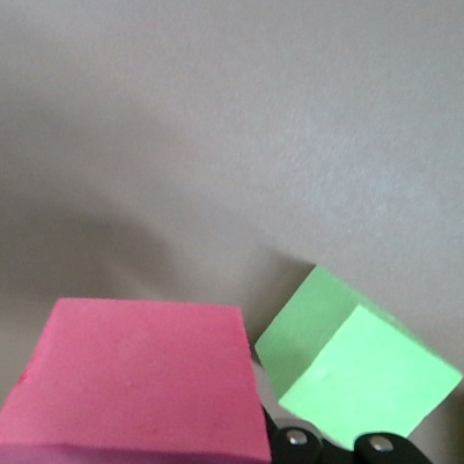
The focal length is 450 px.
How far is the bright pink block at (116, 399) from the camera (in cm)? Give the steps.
True size ~ 5.9 cm
Edges: (7, 399), (258, 399)
Size in pixels = 258 - 7 = 251 px
Depth = focal length * true size / size in pixels = 450 * 5.9 / 251 = 10.6 cm
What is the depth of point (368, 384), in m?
0.196
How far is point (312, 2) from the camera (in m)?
0.218
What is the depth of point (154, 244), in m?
0.246
